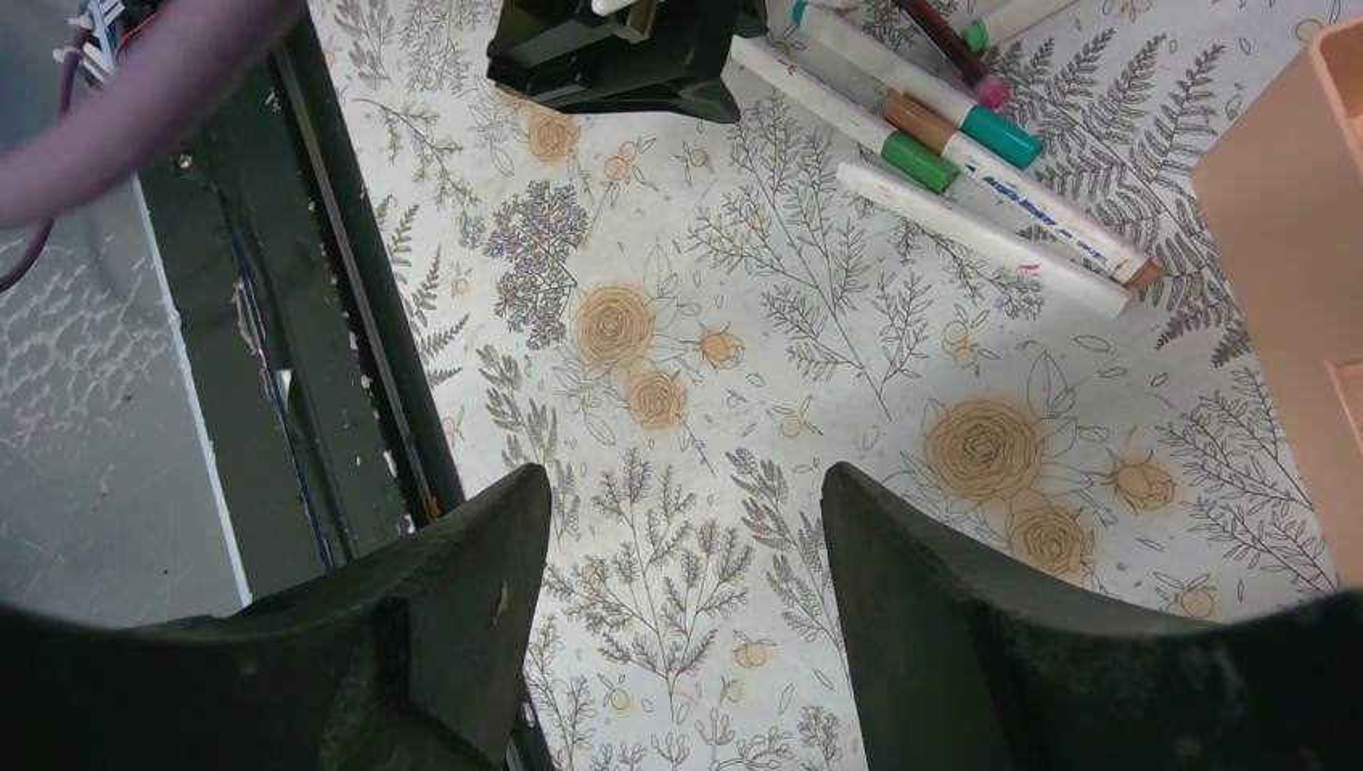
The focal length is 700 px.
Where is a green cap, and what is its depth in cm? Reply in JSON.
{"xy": [905, 153], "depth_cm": 28.3}
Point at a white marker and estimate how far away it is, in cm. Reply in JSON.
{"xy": [949, 220], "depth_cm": 27.6}
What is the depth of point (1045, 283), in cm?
26.7
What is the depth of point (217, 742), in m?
0.05
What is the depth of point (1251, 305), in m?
0.24
